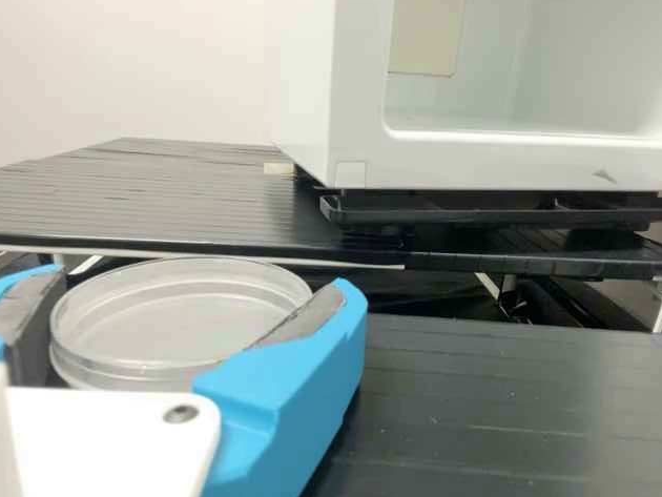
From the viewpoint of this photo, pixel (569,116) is 49.0 centimeters away.
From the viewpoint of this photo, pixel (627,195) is 34.2 centimeters away.
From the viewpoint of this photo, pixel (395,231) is 33.5 centimeters away.
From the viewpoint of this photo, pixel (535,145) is 30.7 centimeters away.
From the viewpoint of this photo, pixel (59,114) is 78.2 centimeters away.
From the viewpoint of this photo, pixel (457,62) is 54.7 centimeters away.
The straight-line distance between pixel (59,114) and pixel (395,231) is 69.7 centimeters.
